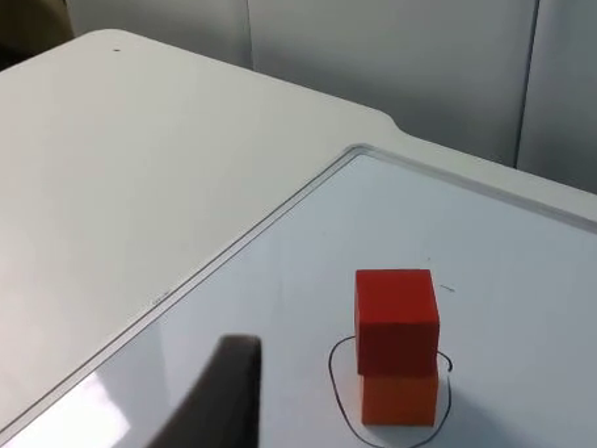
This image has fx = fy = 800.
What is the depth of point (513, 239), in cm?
71.9
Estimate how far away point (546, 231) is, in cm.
72.7
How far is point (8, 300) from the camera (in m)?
0.69
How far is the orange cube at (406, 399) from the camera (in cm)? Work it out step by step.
True size ≈ 5.0 cm
Endpoints: (361, 399), (436, 399)
Apparent size = 436 - 361 = 75 px
Distance from the camera = focal length * true size / apparent size = 800 * 5.0 / 75 = 53.3 cm
